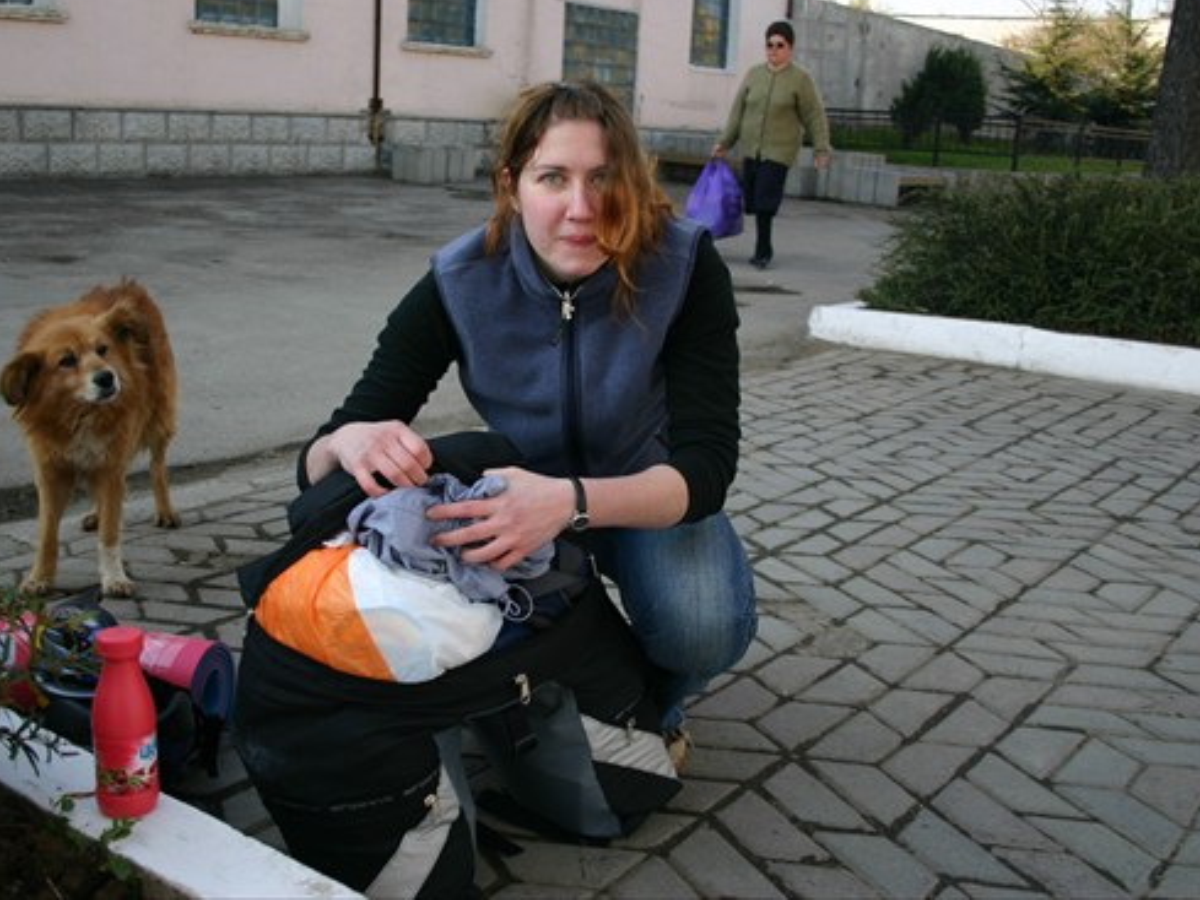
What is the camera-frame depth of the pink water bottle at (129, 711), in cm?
236.5
